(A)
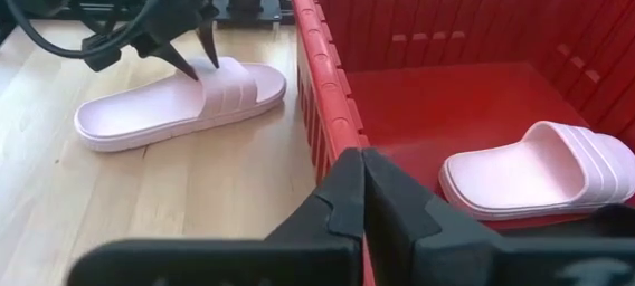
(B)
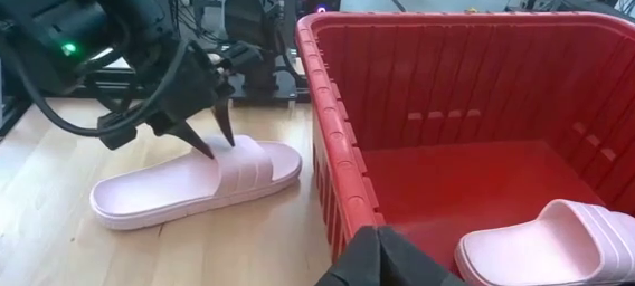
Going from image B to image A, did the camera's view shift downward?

yes

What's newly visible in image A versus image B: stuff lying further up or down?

down

